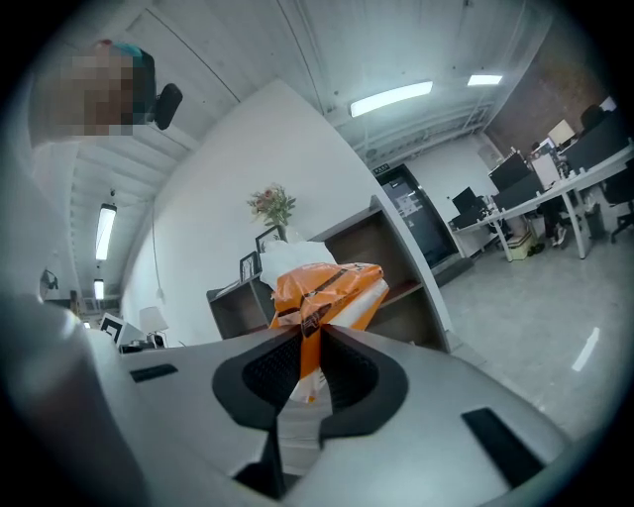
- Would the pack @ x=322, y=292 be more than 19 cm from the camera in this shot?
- No
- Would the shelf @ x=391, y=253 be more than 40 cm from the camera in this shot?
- Yes
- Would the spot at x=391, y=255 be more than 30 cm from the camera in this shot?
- Yes
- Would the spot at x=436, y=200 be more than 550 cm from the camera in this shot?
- No
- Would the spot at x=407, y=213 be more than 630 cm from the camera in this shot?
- No
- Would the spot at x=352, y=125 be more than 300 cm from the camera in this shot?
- No
